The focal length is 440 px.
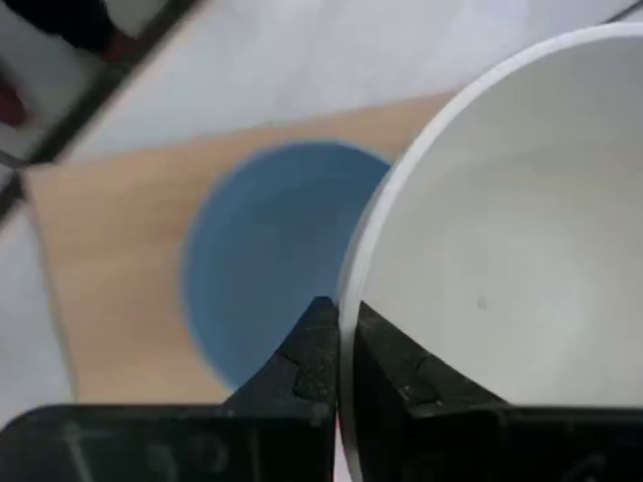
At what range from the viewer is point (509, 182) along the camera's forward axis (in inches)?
5.57

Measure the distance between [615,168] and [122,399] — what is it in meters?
0.320

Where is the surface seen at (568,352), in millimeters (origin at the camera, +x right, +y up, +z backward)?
(87, -40, -156)

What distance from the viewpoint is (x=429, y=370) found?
6.9cm

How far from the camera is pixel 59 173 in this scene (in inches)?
11.86

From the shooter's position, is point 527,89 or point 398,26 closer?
point 527,89

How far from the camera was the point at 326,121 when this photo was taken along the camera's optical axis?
0.356 m

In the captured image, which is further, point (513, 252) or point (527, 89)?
point (513, 252)

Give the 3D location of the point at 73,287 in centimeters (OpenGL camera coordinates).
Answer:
(-17.7, -3.3, -30.0)

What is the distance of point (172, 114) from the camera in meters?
0.365

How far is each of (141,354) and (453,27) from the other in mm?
418

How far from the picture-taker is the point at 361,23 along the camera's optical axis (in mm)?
417

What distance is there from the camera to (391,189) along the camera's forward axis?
0.092m

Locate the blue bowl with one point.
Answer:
(268,255)

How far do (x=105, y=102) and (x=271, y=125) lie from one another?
14.3cm

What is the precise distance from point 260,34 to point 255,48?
0.015 m

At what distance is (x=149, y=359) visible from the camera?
0.312 m

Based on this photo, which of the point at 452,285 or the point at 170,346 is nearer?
the point at 452,285
